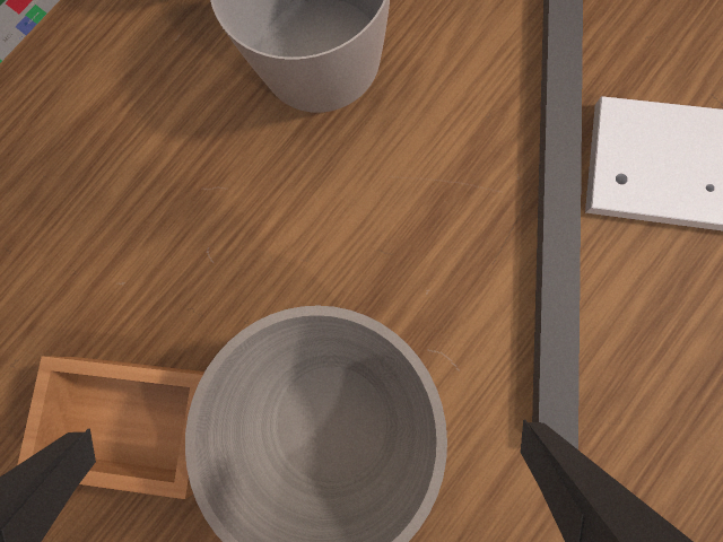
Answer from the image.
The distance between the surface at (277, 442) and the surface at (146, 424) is 7.0 cm.
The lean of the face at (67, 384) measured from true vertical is 0 deg.
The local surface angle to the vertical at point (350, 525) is 23 deg.
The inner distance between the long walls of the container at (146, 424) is 4.4 cm.
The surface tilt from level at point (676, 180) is 0 deg.
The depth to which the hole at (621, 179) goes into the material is 0.7 cm.
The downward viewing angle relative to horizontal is 78 deg.
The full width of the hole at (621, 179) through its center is 0.6 cm.
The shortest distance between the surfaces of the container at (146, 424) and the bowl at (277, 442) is 1.4 cm.
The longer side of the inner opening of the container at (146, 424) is 7.2 cm.
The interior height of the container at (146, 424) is 2.3 cm.
